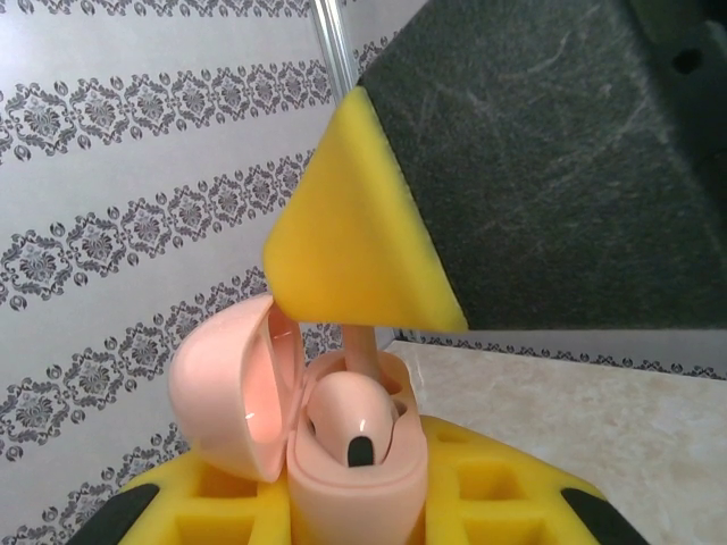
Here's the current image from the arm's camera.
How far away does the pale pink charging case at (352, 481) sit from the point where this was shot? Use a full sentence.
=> Along the camera's viewing axis, the pale pink charging case at (352, 481) is 5.6cm out.
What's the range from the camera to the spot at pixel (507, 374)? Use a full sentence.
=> The depth of the spot at pixel (507, 374) is 64.7cm.
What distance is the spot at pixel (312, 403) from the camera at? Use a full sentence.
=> The estimated depth of the spot at pixel (312, 403) from the camera is 6.7cm.
